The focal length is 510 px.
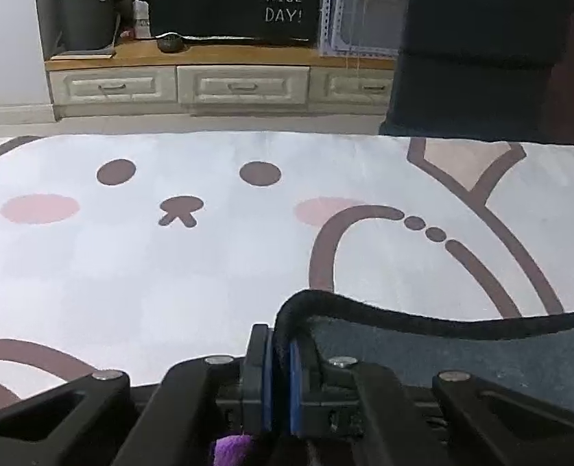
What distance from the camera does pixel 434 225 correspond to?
10.77 inches

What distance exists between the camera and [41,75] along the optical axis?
5.598ft

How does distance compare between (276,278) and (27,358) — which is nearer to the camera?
(27,358)

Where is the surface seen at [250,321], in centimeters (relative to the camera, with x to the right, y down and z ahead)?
(-1.6, 3.8, 21.7)

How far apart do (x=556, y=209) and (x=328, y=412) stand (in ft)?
0.842

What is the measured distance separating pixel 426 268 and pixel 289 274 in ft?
0.224

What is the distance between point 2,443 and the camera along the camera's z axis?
6.5cm

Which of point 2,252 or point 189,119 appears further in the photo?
point 189,119

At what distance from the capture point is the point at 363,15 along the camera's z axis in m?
1.661

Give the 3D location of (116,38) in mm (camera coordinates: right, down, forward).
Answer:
(-652, -745, 1789)

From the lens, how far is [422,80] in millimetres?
945

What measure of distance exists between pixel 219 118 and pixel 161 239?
5.455 feet

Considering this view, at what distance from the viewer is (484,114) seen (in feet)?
3.310

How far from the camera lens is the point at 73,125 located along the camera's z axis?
1.792 meters

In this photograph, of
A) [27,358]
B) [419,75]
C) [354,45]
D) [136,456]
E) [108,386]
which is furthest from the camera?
[354,45]

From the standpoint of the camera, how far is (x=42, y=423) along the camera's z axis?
0.261 ft

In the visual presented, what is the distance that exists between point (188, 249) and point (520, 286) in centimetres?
16.8

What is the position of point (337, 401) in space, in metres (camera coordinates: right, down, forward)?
(0.010, 0.035, 0.101)

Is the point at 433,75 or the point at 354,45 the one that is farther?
the point at 354,45

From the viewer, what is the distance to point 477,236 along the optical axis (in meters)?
0.269

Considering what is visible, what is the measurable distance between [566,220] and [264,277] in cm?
19.3

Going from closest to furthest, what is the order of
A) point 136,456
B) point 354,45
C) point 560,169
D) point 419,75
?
1. point 136,456
2. point 560,169
3. point 419,75
4. point 354,45
